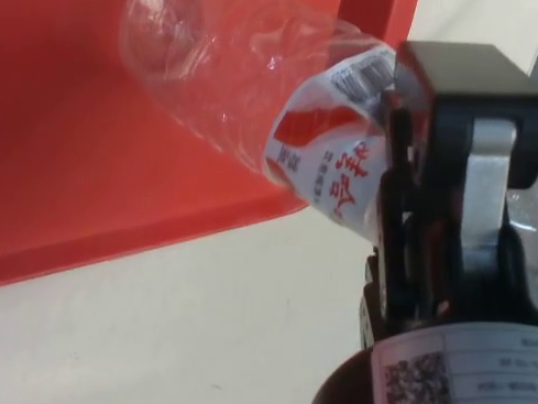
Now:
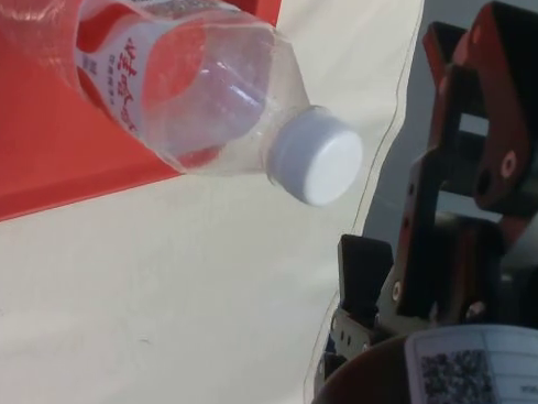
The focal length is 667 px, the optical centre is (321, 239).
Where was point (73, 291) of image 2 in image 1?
[159, 334]
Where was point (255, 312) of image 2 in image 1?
[336, 357]
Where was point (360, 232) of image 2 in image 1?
hidden
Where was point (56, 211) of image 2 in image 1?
[153, 251]
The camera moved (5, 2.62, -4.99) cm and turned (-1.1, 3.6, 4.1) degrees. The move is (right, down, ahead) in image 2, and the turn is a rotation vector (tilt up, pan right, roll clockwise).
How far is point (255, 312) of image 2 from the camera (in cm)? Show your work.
In image 1: (336, 357)
Lens distortion: small
With the camera's turn undone = (336, 357) rotated by (1.1, -3.6, -4.1) degrees = (302, 344)
Disparity in x = 302 - 255 = 47 px
Pixels from centre = 302 - 321 = -19 px
Depth = (focal length * move right - pixels from centre * move ahead) / disparity = (667 * 5 - (-19) * (-4.99)) / 47 = (3335 - 94.81) / 47 = 3240.19 / 47 = 68.9 cm
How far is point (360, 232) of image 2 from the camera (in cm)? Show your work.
In image 1: hidden, so can't triangulate
Estimated depth ≈ 76.6 cm
